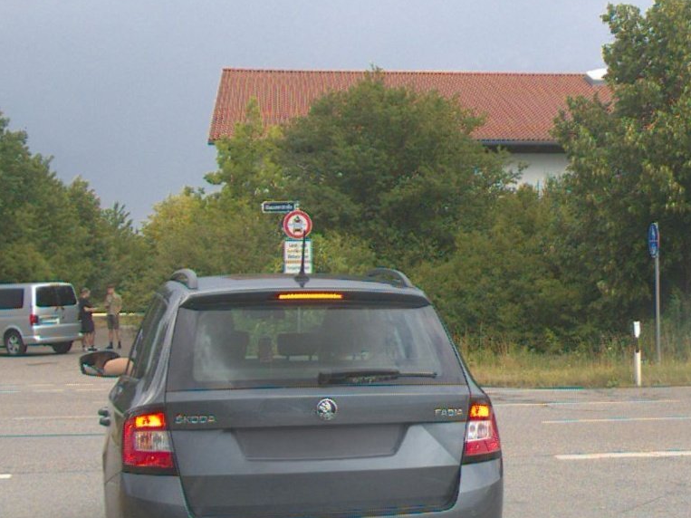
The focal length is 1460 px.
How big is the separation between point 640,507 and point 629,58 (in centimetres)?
2464

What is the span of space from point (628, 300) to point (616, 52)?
226 inches

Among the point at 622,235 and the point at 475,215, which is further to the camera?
the point at 475,215

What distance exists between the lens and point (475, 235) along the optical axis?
36.2 m

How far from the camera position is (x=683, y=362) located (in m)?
25.9

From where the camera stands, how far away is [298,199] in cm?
3853

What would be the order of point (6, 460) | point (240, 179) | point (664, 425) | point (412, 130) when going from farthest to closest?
point (240, 179), point (412, 130), point (664, 425), point (6, 460)

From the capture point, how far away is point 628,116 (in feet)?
108

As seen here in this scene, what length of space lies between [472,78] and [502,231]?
25.4 meters

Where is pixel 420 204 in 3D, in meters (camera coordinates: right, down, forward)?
(1.98, -1.37, 38.53)

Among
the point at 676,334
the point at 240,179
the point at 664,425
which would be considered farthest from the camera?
the point at 240,179

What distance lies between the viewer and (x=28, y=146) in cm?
4855

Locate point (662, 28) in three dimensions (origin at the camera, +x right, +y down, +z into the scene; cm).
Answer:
(703, -492, 3205)

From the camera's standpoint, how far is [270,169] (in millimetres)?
42485

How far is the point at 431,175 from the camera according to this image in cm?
3771

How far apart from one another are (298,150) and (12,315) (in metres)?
9.36

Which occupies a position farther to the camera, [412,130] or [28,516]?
[412,130]

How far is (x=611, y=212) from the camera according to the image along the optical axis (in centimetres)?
3139

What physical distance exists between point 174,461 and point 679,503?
4.84 m

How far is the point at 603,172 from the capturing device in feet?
102

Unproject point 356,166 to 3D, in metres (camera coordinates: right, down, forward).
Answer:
(0.29, -2.25, 37.57)

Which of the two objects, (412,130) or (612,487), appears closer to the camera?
(612,487)

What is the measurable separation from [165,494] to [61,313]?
3807 cm
